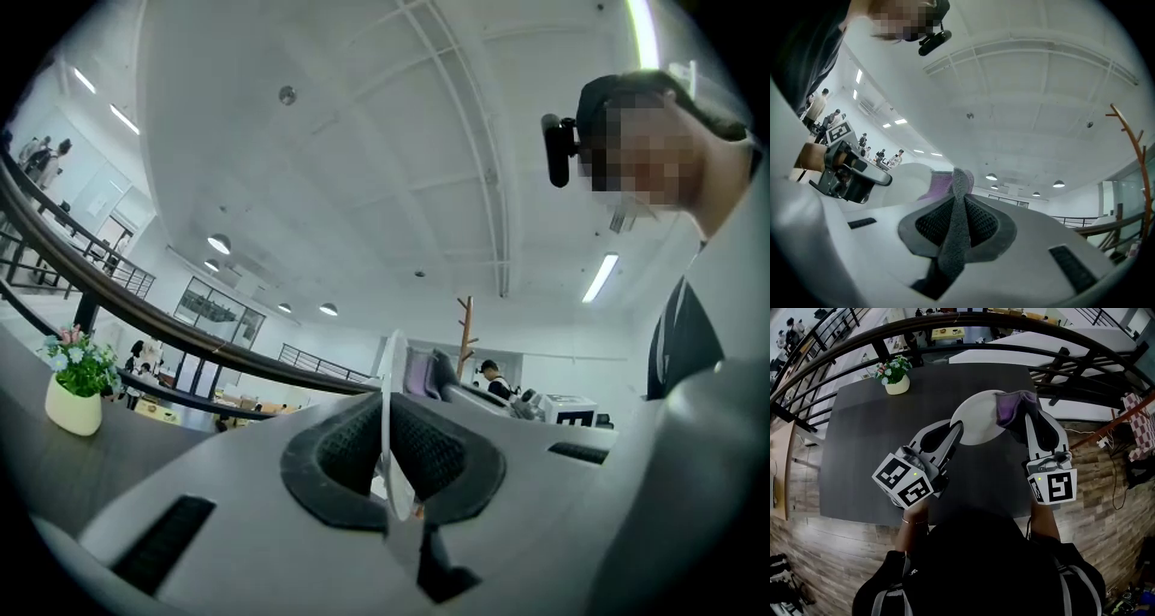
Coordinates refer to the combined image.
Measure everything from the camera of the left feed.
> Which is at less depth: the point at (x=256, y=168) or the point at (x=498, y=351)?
Between the point at (x=256, y=168) and the point at (x=498, y=351), the lens is nearest to the point at (x=256, y=168).
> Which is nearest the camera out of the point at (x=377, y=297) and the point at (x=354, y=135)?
Of the point at (x=354, y=135) and the point at (x=377, y=297), the one nearer the lens is the point at (x=354, y=135).
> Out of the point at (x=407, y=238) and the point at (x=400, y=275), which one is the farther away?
Of the point at (x=407, y=238) and the point at (x=400, y=275), the more remote from the camera is the point at (x=400, y=275).
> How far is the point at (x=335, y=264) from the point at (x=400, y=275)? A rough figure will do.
The straight-line distance between the point at (x=335, y=264) and the point at (x=400, y=275) is 1.9 m.
